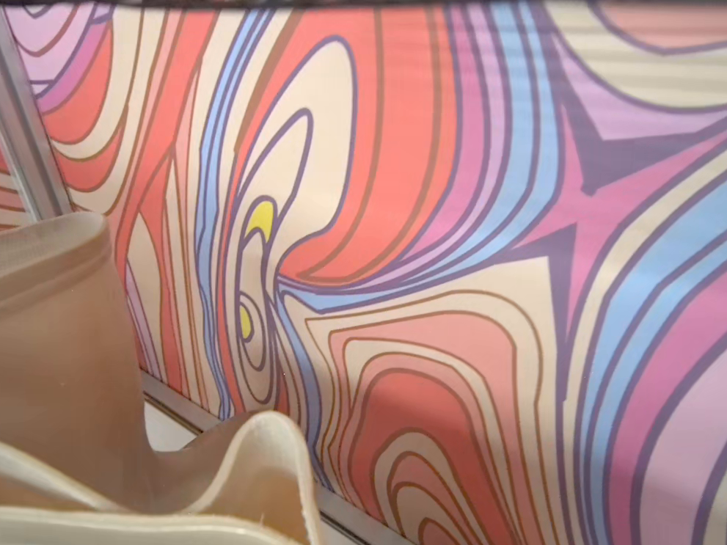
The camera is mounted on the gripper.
Give me the direct distance from the surface at x=489, y=23 to the surface at x=504, y=265. Answer: 111 millimetres
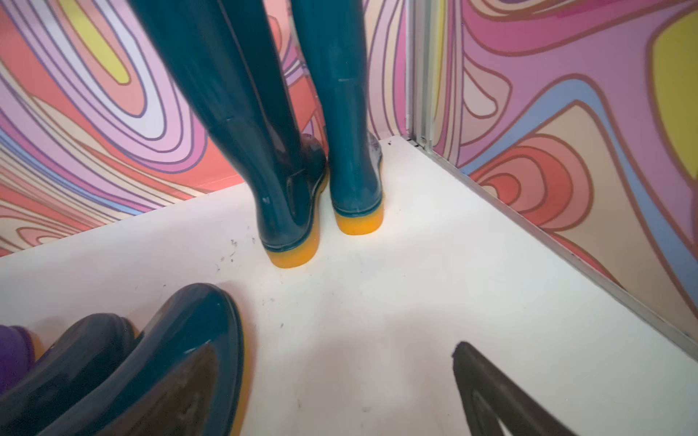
Give me the direct distance from the surface at x=613, y=390 to the surface at x=112, y=210. Answer: 657 millimetres
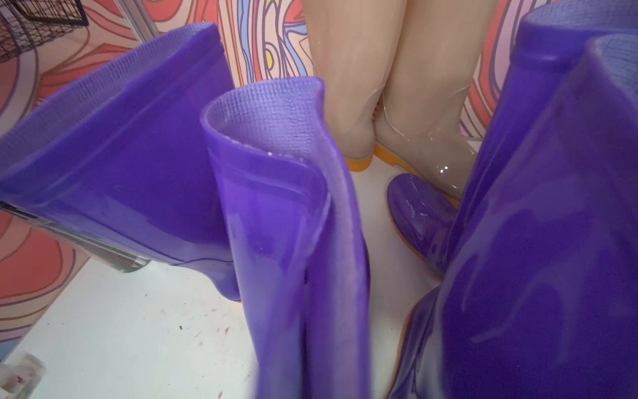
Give me the direct distance from the surface at x=382, y=64 to the surface at x=138, y=373. Answer: 484 millimetres
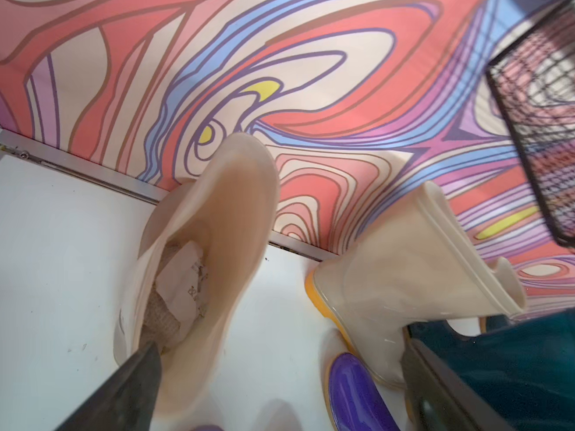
Give me the direct distance from the surface at x=126, y=5 to the surface at x=405, y=260. Answer: 378 millimetres
